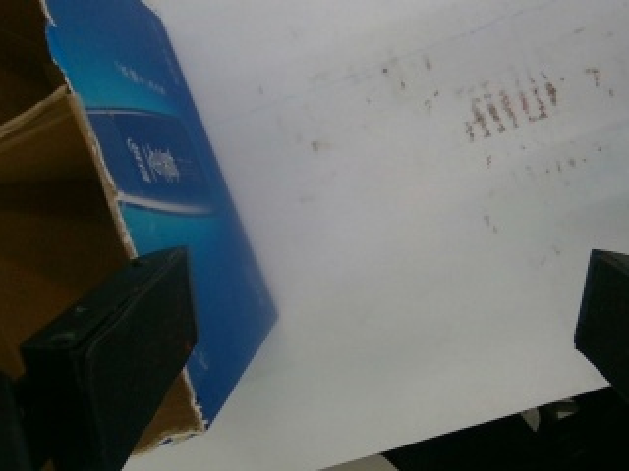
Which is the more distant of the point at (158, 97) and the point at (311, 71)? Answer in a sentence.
I think the point at (311, 71).

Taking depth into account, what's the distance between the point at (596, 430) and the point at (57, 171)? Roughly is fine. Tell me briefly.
Close to 59 cm.

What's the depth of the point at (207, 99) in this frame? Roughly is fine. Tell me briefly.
Roughly 33 cm from the viewpoint.

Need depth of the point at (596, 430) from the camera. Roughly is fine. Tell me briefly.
47 cm or so.

